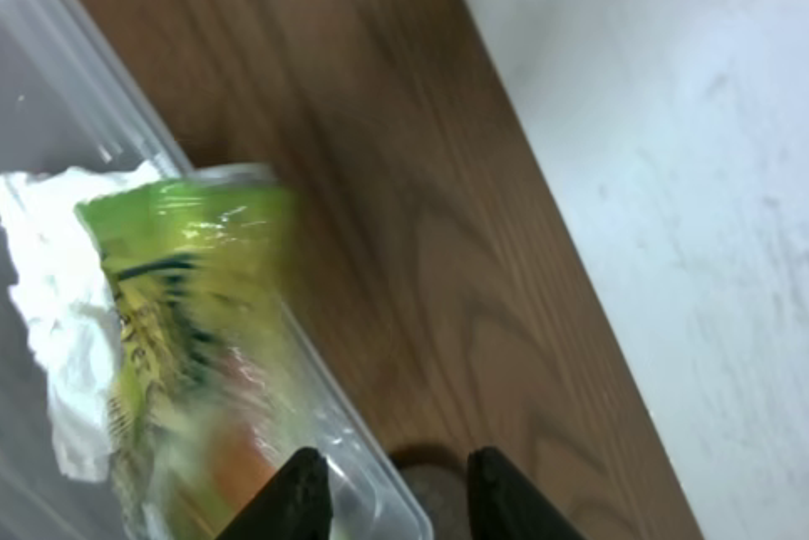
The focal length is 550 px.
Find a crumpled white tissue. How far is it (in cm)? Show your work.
Position in the image: (46, 299)
Endpoints: (73, 168), (94, 482)
Size in pixels = √((94 − 73)² + (482 − 168)²) = 315 px
Physical size ≈ 13.6 cm
Distance from the camera = focal length × physical size / size in pixels = 550 × 13.6 / 315 = 23.7 cm
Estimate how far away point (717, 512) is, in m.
0.486
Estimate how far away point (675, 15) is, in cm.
24.9
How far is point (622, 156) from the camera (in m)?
0.322
